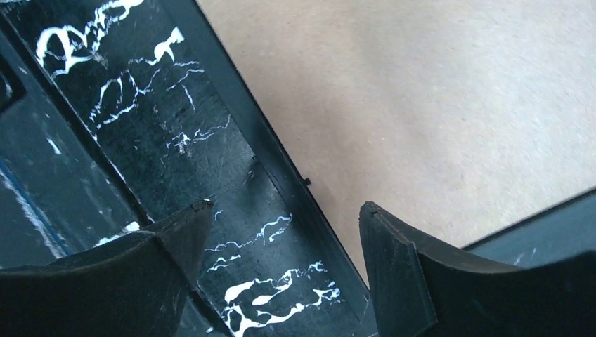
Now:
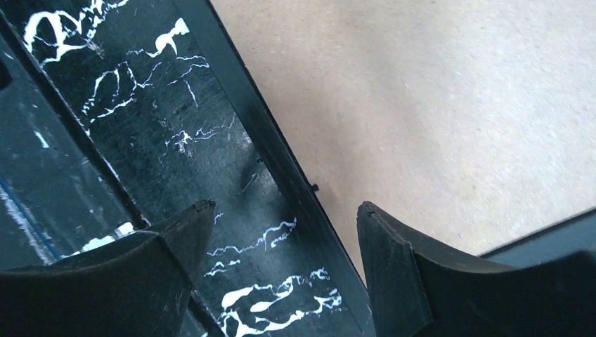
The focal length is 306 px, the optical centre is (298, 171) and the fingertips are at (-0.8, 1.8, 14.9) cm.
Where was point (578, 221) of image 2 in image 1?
[566, 206]
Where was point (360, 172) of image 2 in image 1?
[351, 165]
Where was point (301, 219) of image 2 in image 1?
[295, 213]
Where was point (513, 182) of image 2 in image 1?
[501, 169]
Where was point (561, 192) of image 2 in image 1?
[550, 177]
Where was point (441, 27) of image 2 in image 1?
[420, 22]
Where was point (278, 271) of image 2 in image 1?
[277, 265]
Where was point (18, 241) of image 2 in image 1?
[34, 242]
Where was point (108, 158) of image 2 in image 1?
[114, 161]
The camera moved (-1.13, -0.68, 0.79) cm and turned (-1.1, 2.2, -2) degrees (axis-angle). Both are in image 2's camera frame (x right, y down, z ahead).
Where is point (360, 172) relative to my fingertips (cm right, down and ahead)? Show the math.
Match in image 1: (351, 165)
Lens distortion: small
Corrected for the turn = (351, 165) rotated by (1.1, -2.2, 2) degrees = (339, 161)
Disparity in x = 339 - 360 = -21 px
Pixels from centre = 339 - 298 = 41 px
Depth = (focal length * move right - pixels from centre * move ahead) / disparity = (306 * (-1.13) - 41 * 0.79) / (-21) = (-345.78 - 32.39) / (-21) = -378.17 / (-21) = 18.0 cm
Right of the camera = (x - centre x) * depth / focal length = (360 - 298) * 18.0 / 306 = 3.6 cm
Down from the camera = (y - centre y) * depth / focal length = (172 - 171) * 18.0 / 306 = 0.1 cm
From the fingertips = (right, down, depth) - fingertips = (3.6, 0.1, 18.0) - (-0.8, 1.8, 14.9) = (4.4, -1.7, 3.1) cm
Would the fingertips close on that exact spot? no
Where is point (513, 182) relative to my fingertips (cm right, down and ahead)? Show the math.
Match in image 1: (501, 169)
Lens distortion: small
Corrected for the turn = (501, 169) rotated by (1.1, -2.2, 2) degrees = (485, 170)
Disparity in x = 485 - 513 = -28 px
Pixels from centre = 485 - 298 = 187 px
Depth = (focal length * move right - pixels from centre * move ahead) / disparity = (306 * (-1.13) - 187 * 0.79) / (-28) = (-345.78 - 147.73) / (-28) = -493.51 / (-28) = 17.6 cm
Right of the camera = (x - centre x) * depth / focal length = (513 - 298) * 17.6 / 306 = 12.4 cm
Down from the camera = (y - centre y) * depth / focal length = (182 - 171) * 17.6 / 306 = 0.6 cm
From the fingertips = (right, down, depth) - fingertips = (12.4, 0.6, 17.6) - (-0.8, 1.8, 14.9) = (13.2, -1.2, 2.7) cm
Would the fingertips close on that exact spot? no
